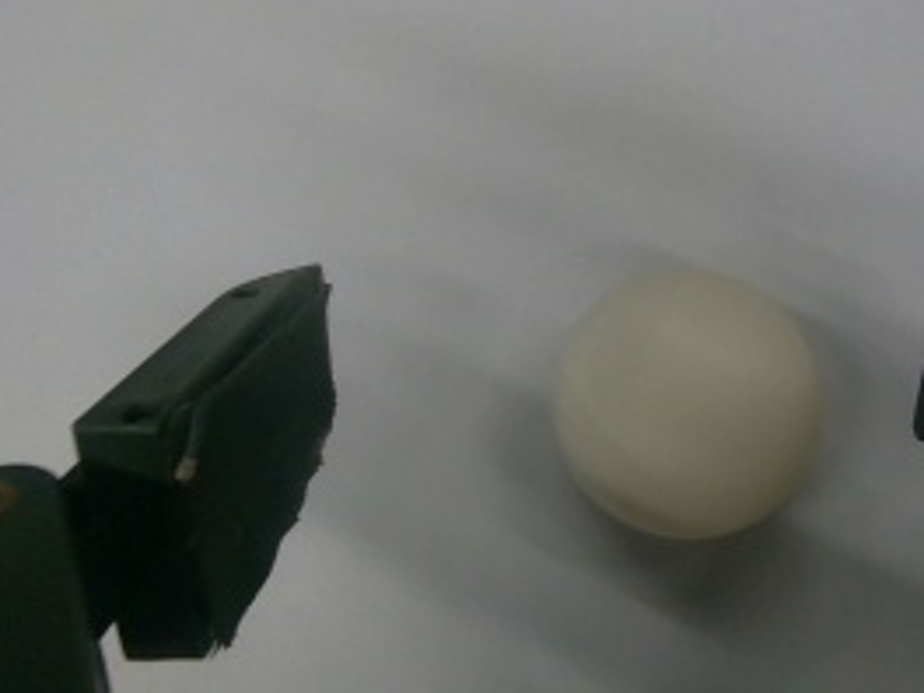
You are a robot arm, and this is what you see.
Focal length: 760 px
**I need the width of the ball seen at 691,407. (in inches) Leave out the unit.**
1.5

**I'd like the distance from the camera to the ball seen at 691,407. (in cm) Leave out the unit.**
10.1

